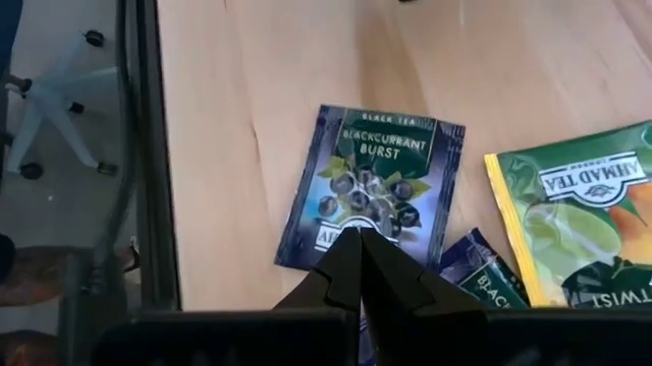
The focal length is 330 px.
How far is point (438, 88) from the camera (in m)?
0.140
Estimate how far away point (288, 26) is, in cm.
16.8
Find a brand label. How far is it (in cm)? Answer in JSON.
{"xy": [594, 181], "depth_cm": 11.4}
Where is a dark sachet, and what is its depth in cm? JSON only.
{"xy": [476, 269], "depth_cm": 11.8}
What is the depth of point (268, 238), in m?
0.143
